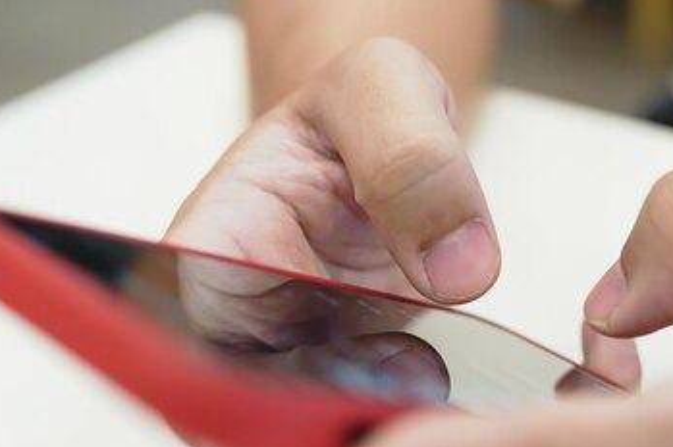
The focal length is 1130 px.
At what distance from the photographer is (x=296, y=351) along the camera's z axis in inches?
9.5

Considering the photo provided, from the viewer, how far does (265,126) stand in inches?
13.8

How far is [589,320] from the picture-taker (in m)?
0.29

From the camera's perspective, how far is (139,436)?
36 centimetres

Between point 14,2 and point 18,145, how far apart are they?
4.61ft

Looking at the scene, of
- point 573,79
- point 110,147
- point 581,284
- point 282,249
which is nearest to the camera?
point 282,249

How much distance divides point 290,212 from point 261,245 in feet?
0.06

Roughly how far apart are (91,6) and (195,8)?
6.5 inches

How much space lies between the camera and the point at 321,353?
24 cm

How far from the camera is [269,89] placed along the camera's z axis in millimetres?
478

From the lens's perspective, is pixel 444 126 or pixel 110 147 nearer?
pixel 444 126

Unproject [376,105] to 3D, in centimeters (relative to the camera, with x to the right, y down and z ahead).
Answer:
(1, -3, 31)

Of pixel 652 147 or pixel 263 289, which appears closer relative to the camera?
pixel 263 289

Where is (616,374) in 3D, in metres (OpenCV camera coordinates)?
(0.08, 0.04, 0.33)

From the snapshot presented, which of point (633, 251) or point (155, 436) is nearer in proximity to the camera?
point (633, 251)

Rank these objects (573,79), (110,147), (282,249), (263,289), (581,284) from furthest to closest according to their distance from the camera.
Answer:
(573,79)
(110,147)
(581,284)
(282,249)
(263,289)

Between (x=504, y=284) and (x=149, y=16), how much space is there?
1.47m

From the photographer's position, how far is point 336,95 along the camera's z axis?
329 millimetres

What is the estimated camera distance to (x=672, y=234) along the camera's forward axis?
259mm

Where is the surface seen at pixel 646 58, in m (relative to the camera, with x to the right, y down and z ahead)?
(0.42, -0.23, 1.54)

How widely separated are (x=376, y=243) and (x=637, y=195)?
13 centimetres

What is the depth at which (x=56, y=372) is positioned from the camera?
15.2 inches

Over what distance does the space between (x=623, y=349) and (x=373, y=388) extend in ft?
0.48
